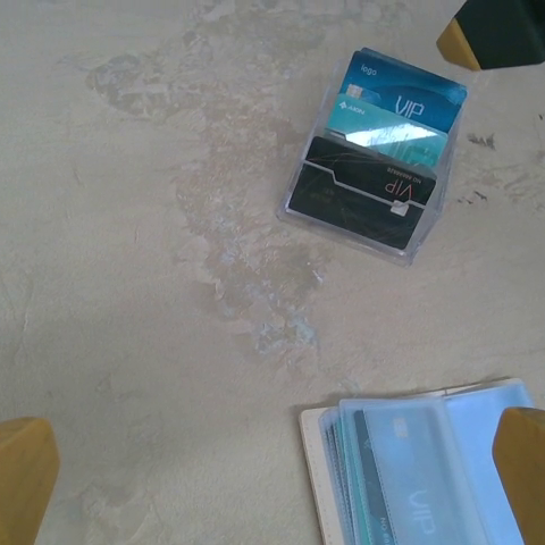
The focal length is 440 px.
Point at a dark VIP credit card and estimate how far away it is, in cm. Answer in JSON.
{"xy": [363, 193], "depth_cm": 30.6}
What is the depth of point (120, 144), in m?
0.334
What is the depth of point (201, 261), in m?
0.297
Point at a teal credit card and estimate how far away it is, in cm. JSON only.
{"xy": [374, 127], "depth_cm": 32.0}
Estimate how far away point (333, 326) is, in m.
0.293
